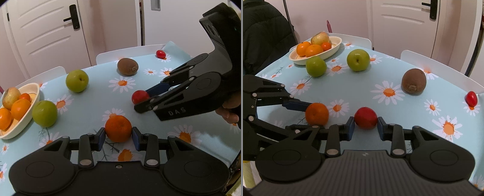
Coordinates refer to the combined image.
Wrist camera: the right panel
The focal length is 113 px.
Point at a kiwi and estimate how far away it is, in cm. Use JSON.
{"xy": [413, 83], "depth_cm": 18.8}
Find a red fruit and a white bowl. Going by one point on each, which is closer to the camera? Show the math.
Red fruit: pixel (365, 120), depth ≈ 13.2 cm
White bowl: pixel (331, 51), depth ≈ 30.5 cm
Comparison: 13.2 < 30.5
Closer to the camera: red fruit
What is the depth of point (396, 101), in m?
0.197
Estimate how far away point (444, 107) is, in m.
0.178
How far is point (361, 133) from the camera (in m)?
0.157
